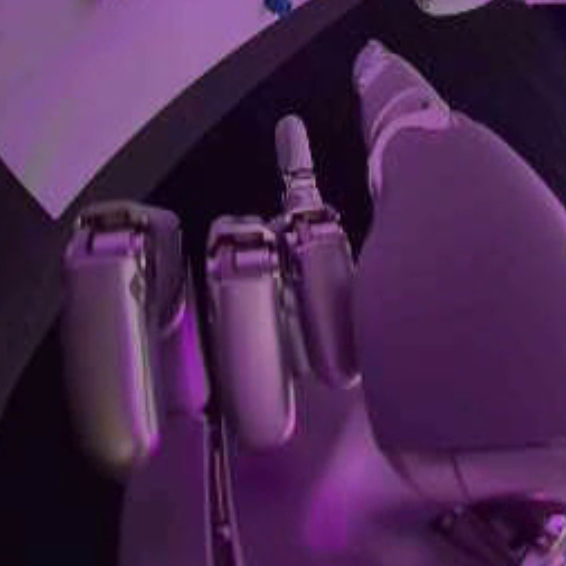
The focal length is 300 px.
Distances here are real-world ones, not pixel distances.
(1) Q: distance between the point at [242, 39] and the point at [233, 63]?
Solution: 1.3in
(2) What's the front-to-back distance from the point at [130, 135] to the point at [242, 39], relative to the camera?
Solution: 1.3in
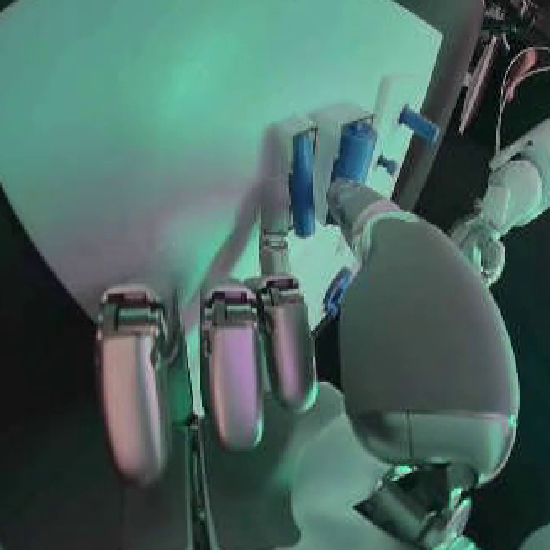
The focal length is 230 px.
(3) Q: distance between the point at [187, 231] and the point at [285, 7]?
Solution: 3.7in
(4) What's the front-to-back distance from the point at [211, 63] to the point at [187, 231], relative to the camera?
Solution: 1.4in
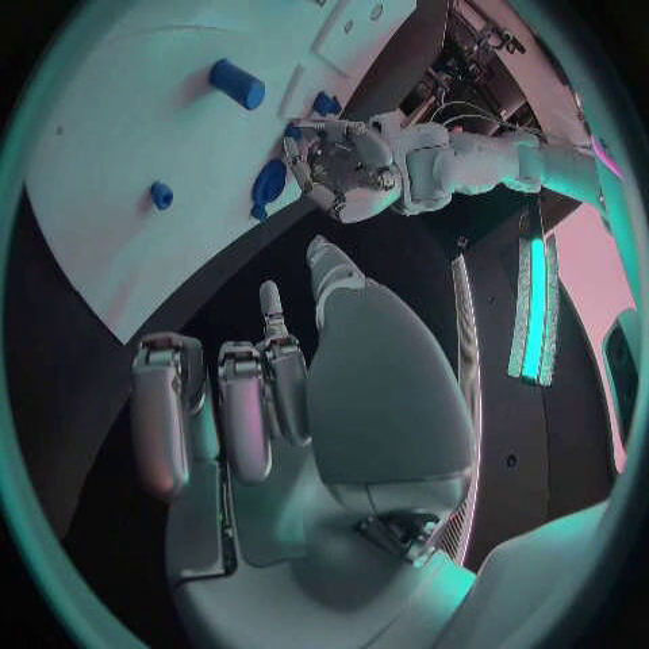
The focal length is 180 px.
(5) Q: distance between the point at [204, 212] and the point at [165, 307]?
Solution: 4.8in
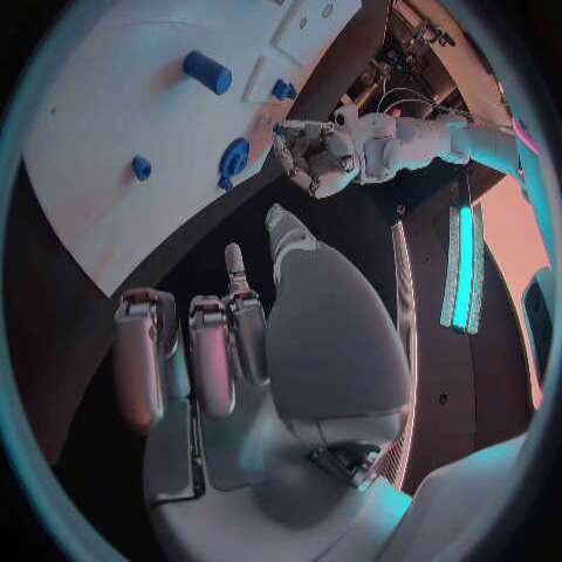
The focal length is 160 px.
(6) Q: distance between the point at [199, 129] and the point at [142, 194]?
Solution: 3.3in
